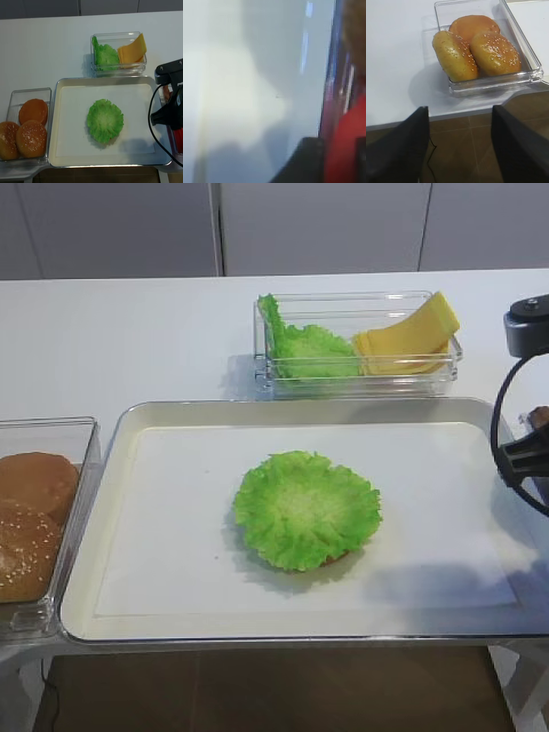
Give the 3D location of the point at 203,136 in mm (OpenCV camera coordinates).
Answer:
(-27, 17, 182)

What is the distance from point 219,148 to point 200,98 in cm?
2.1

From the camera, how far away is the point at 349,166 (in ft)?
0.39

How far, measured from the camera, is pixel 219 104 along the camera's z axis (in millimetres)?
180

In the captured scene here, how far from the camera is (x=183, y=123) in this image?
18.1cm

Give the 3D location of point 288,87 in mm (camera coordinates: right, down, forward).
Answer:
(5, -1, 180)

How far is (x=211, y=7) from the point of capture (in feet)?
0.58

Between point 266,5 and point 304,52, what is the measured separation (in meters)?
0.02

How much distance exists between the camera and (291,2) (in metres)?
0.18

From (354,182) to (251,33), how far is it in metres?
0.08

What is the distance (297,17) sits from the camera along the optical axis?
177mm

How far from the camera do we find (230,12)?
176 mm

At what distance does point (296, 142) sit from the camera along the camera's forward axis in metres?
0.18

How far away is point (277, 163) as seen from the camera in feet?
0.60

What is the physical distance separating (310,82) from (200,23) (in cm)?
4.7

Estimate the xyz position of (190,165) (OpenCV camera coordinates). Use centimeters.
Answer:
(-3.1, 2.8, 18.3)
